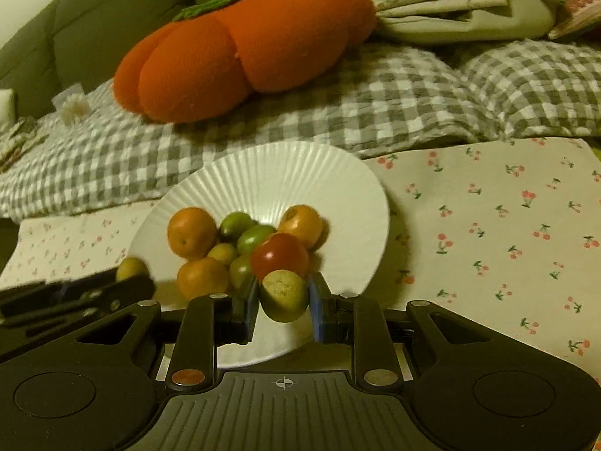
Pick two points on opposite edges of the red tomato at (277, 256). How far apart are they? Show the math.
True span ≈ 3.7 cm
Opposite edges: (251, 258), (308, 254)
Span in pixels = √((308 - 251)² + (258 - 254)²) = 57 px
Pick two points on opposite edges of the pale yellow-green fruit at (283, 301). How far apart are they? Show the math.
True span ≈ 2.1 cm
Opposite edges: (283, 270), (283, 322)
Span in pixels = 322 - 270 = 52 px
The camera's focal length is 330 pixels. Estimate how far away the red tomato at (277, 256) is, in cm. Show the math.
Distance = focal length × true span / span in pixels = 330 × 3.7 / 57 = 21.4 cm
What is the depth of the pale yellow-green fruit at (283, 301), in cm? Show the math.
Distance = focal length × true span / span in pixels = 330 × 2.1 / 52 = 13.3 cm
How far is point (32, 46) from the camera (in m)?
0.84
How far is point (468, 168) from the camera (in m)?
0.25
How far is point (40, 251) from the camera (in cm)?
38.3
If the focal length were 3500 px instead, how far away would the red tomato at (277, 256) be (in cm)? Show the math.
Distance = focal length × true span / span in pixels = 3500 × 3.7 / 57 = 227.2 cm
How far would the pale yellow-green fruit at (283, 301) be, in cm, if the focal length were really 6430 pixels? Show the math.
Distance = focal length × true span / span in pixels = 6430 × 2.1 / 52 = 259.7 cm
